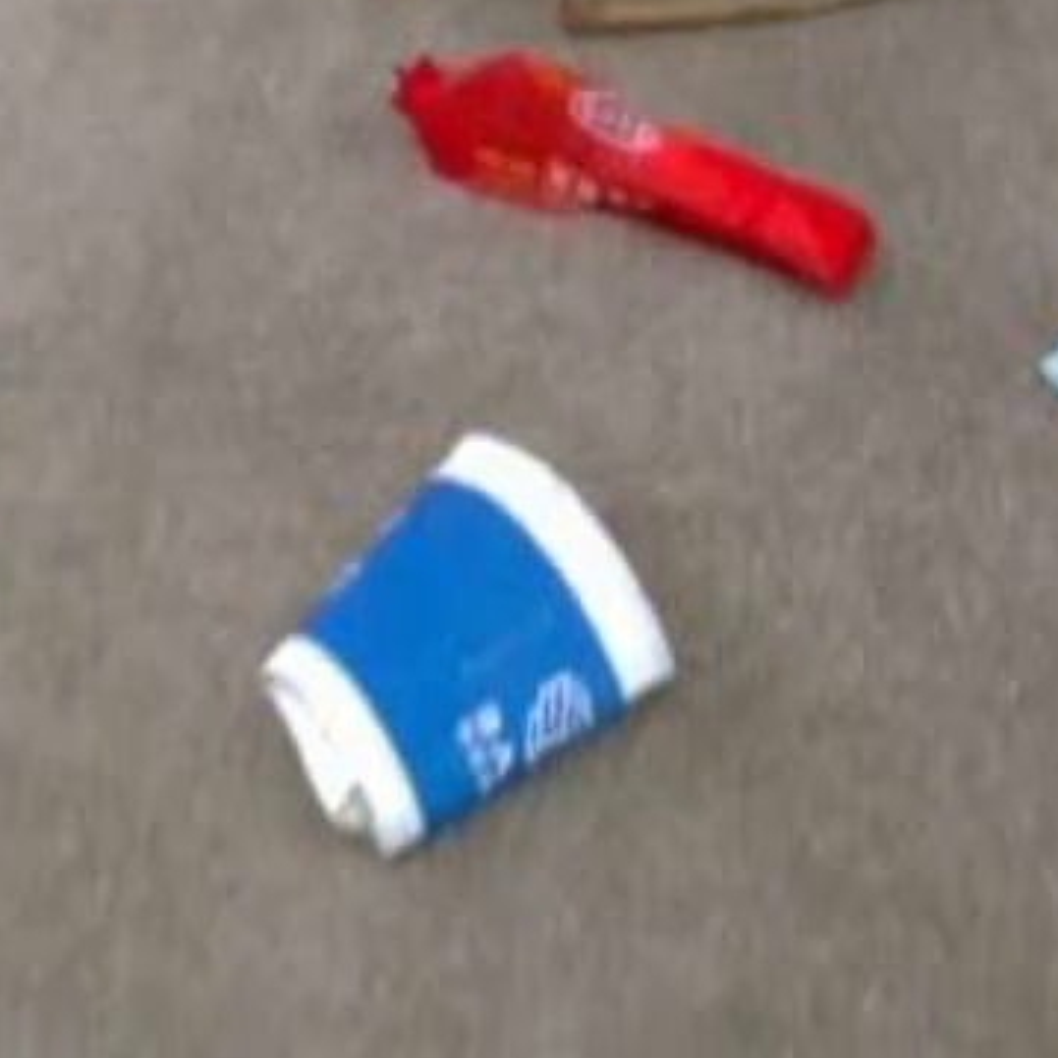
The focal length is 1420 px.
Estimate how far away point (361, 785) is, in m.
0.47
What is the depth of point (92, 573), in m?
0.55
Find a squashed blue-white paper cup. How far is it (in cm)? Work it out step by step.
Pixel: (493, 632)
Edge pixels: (296, 750), (605, 533)
Span in pixels = sqrt((605 - 296)^2 + (750 - 533)^2) = 378 px
Real span: about 12.3 cm
Distance = focal length * real span / span in pixels = 1420 * 12.3 / 378 = 46.2 cm
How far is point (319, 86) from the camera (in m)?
0.76
